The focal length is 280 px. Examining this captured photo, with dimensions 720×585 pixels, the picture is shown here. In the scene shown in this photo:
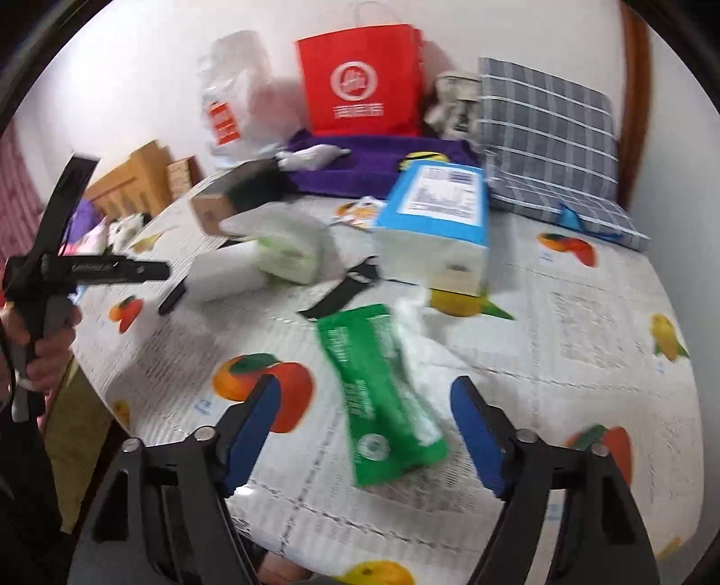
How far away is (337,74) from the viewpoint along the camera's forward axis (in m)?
0.390

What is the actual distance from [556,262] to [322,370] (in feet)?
0.835

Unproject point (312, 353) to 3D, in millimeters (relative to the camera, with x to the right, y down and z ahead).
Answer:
(-38, 35, 198)

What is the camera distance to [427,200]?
22.0cm

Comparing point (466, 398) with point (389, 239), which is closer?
point (466, 398)

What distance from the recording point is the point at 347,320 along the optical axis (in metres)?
0.198

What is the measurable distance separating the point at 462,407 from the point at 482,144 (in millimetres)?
417

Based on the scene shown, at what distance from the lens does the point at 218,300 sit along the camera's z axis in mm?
246

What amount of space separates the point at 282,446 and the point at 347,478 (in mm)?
46

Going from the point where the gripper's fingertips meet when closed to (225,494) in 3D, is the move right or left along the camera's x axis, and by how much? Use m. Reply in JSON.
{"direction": "left", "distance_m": 0.040}

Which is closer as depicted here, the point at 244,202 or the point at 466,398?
the point at 466,398

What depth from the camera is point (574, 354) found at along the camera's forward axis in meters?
0.170

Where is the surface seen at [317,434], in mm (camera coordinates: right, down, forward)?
(-30, 80, 157)

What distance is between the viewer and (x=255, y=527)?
11.6 centimetres

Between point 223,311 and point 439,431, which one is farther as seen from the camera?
point 223,311

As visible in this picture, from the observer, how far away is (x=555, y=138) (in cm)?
31.1

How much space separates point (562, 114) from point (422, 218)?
385mm

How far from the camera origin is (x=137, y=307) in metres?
0.254

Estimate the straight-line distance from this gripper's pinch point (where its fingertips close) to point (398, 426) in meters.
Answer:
0.040

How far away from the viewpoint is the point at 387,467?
134mm

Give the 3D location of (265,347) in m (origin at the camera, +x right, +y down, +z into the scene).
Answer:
(-0.078, 0.032, 0.205)

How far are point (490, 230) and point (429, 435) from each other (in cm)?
23.5

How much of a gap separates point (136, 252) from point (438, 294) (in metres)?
0.477

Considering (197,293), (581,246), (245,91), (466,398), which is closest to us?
(466,398)

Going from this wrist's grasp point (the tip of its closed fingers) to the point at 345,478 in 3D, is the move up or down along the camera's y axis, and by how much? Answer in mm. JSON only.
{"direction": "down", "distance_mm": 63}

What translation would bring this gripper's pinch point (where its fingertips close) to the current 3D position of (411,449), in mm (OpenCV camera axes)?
(24, 43, 8)

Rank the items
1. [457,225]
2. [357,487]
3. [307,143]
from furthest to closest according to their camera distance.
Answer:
[307,143], [457,225], [357,487]
